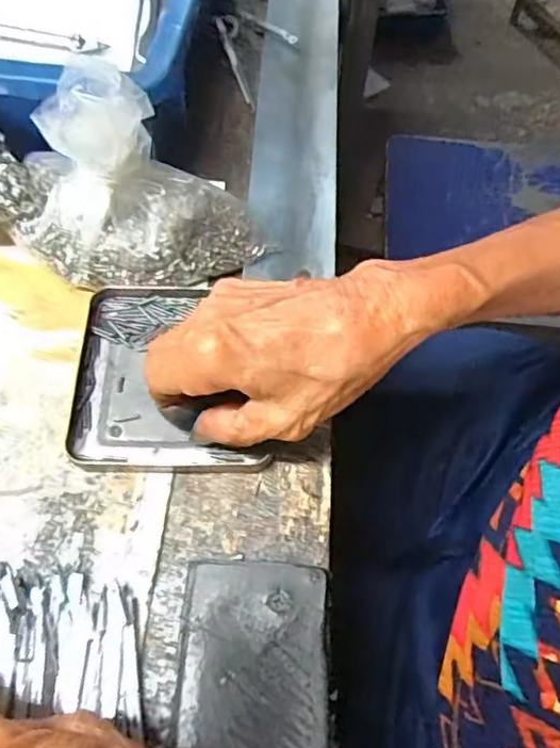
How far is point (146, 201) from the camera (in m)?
0.271
